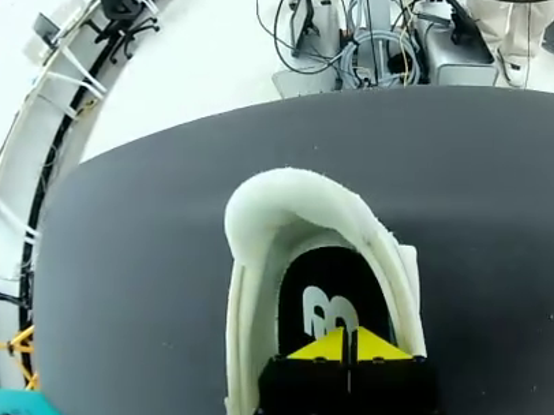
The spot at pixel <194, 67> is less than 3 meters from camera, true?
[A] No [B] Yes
[B] Yes
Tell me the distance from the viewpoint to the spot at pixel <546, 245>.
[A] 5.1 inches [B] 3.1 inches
[A] 5.1 inches
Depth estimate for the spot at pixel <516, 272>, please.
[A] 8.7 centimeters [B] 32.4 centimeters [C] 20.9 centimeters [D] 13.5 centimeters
[D] 13.5 centimeters
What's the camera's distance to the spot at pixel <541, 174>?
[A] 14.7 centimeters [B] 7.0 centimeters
[A] 14.7 centimeters
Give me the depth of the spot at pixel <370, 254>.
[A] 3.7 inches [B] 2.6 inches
[A] 3.7 inches
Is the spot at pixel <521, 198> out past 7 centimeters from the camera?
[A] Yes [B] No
[A] Yes
